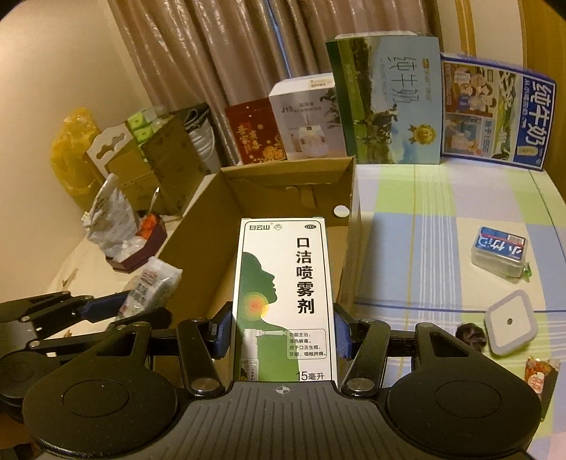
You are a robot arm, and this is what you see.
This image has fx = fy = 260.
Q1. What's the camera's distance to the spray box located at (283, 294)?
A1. It's 5.2in away.

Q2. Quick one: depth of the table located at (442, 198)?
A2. 16.1in from the camera.

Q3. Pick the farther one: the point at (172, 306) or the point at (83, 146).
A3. The point at (83, 146) sits farther back.

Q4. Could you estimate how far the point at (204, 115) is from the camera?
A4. 53.6in, roughly.

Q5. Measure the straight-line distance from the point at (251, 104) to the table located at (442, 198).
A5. It's about 16.6in.

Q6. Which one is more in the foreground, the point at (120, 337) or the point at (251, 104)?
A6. The point at (120, 337) is closer.

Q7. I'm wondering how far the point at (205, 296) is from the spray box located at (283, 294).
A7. Roughly 10.7in.

